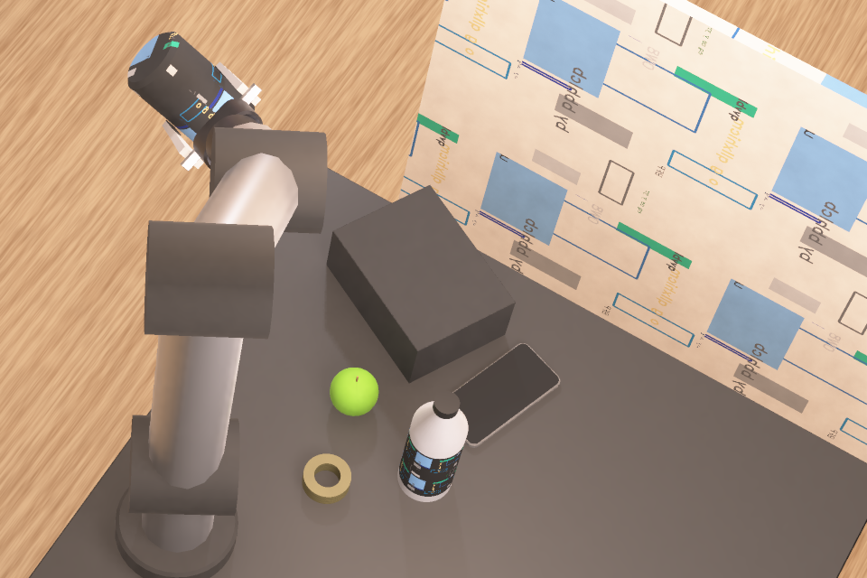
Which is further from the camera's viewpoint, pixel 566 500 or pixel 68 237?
pixel 68 237

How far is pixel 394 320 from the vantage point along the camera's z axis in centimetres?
310.4

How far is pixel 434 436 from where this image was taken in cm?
294.8

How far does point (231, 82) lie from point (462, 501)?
58.7 centimetres

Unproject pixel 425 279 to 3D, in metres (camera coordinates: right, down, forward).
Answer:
(-0.009, -0.012, 3.135)

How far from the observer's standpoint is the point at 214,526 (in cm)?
297.9

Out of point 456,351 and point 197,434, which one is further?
point 456,351

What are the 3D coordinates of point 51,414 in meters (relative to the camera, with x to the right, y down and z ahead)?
(-0.588, 0.192, 3.917)

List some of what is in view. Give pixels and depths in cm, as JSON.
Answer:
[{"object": "bottle", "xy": [433, 448], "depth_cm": 295.6}, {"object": "box", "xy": [419, 283], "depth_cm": 313.2}]

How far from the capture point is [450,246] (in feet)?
10.384

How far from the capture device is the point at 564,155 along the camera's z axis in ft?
11.894

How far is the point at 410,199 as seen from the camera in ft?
10.475

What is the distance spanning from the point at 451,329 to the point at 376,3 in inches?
55.74

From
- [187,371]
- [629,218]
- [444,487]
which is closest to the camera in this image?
[187,371]

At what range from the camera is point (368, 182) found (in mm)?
4214

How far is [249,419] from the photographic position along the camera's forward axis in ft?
10.159

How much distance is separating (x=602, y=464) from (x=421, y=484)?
24.3cm

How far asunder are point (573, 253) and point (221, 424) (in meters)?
1.204
